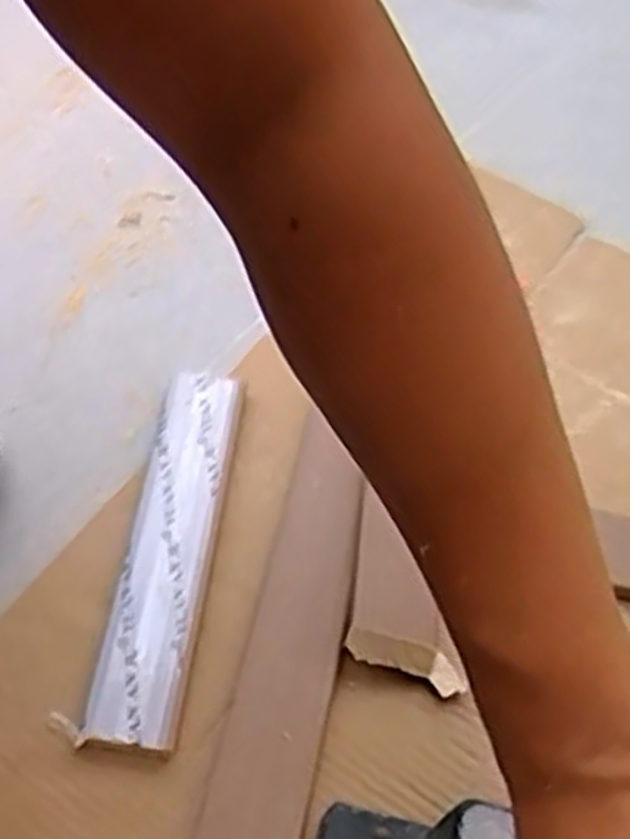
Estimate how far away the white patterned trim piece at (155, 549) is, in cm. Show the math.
Edges: (187, 371), (114, 747)
Actual span ~ 21.9 cm
Span in pixels = sqrt((187 - 114)**2 + (747 - 371)**2) = 383 px
Focal length ~ 990 px
Depth = focal length * actual span / span in pixels = 990 * 21.9 / 383 = 56.6 cm
